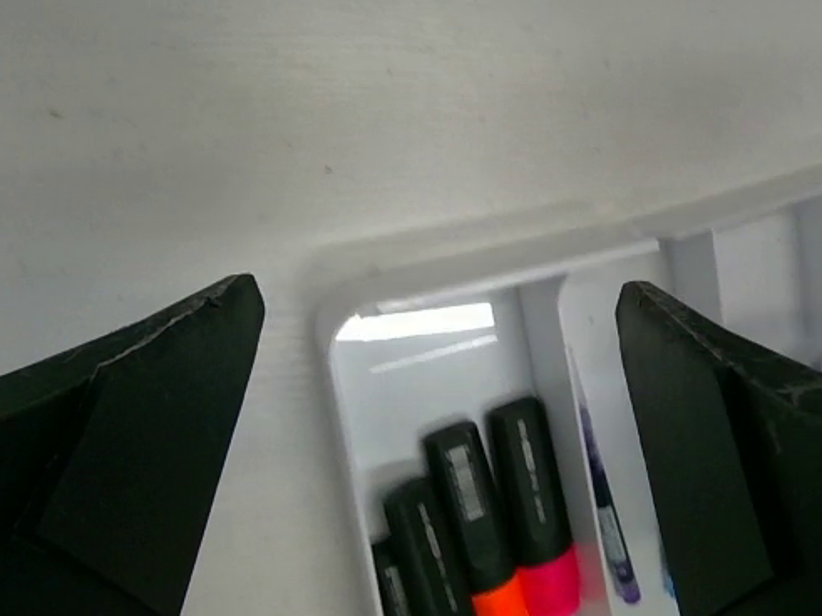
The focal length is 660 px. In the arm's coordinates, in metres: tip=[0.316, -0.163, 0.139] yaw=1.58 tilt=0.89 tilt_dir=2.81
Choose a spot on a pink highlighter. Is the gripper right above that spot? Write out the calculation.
Pink highlighter: at (526, 466)
Going straight down, the gripper lands at: (334, 245)
Error right in the picture ≈ 0.078 m
Error up in the picture ≈ -0.098 m
Picture right, in the arm's axes = (cos(yaw), sin(yaw)) = (cos(1.58), sin(1.58)) = (-0.009, 1.000)
Picture up, in the arm's axes = (-sin(yaw), cos(yaw)) = (-1.000, -0.009)
Move = error right × picture right + error up × picture up = 0.078 × (-0.009, 1.000) + (-0.098) × (-1.000, -0.009) = (0.097, 0.079) m
New position = tip + move = (0.316, -0.163) + (0.097, 0.079) = (0.413, -0.084) m
Distance to move = √(0.097² + 0.079²) = 0.125 m
Lined up (within 0.02 m)? 0.125 ≥ 0.02, so no
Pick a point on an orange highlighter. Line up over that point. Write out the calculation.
Orange highlighter: at (456, 452)
Going straight down, the gripper lands at: (334, 245)
Error right in the picture ≈ 0.047 m
Error up in the picture ≈ -0.088 m
Picture right, in the arm's axes = (cos(yaw), sin(yaw)) = (cos(1.58), sin(1.58)) = (-0.009, 1.000)
Picture up, in the arm's axes = (-sin(yaw), cos(yaw)) = (-1.000, -0.009)
Move = error right × picture right + error up × picture up = 0.047 × (-0.009, 1.000) + (-0.088) × (-1.000, -0.009) = (0.088, 0.048) m
New position = tip + move = (0.316, -0.163) + (0.088, 0.048) = (0.404, -0.115) m
Distance to move = √(0.088² + 0.048²) = 0.100 m
Lined up to begin with (within 0.02 m)? 0.100 ≥ 0.02, so no
